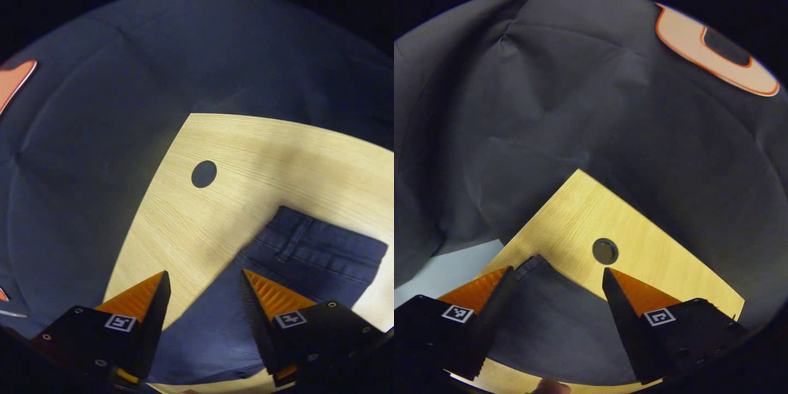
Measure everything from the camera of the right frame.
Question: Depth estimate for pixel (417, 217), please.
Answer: 35.4 cm

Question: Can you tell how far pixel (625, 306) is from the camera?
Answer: 9.0 cm

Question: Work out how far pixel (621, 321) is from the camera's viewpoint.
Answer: 8.6 cm

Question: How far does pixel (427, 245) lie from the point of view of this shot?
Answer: 50.3 cm

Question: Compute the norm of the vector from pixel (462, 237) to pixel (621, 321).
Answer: 84.2 cm

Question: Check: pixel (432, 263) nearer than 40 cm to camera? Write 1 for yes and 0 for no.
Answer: 0

